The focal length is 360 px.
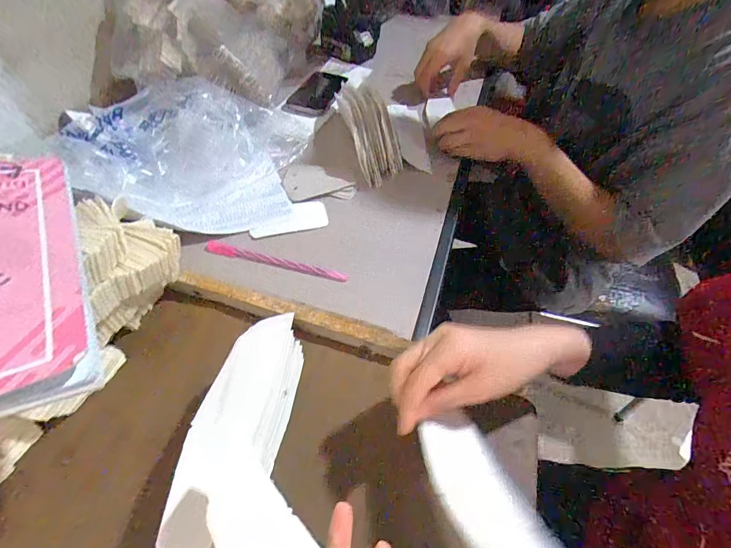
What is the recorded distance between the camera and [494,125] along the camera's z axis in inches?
22.17

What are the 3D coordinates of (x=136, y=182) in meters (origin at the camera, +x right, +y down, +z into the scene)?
(-0.299, -0.119, 0.475)

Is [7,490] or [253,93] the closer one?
[7,490]

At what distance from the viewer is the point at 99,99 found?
0.552 meters

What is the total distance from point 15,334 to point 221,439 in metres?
0.150

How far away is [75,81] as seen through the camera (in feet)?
1.736

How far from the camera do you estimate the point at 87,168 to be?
422mm

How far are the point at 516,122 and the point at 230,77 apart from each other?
456 mm

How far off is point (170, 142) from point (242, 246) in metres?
0.195

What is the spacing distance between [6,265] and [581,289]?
0.813 metres

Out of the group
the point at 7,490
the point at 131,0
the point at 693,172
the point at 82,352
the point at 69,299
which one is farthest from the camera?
the point at 131,0

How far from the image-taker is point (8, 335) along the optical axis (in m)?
0.227

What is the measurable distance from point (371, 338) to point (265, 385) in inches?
4.62

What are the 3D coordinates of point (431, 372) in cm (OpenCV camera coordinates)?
(5.1, 7.6, 28.2)

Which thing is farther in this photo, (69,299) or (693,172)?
(693,172)

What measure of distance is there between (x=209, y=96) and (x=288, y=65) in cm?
29.8

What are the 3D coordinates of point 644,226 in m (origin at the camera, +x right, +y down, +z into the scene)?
(0.439, -0.075, 0.572)

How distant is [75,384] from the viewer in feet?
0.739

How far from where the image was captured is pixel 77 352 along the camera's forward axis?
0.222 m

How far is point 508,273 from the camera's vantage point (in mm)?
719

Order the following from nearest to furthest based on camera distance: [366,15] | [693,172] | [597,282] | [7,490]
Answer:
[7,490] → [693,172] → [597,282] → [366,15]

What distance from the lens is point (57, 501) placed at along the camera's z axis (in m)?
0.325

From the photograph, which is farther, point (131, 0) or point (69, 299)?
point (131, 0)
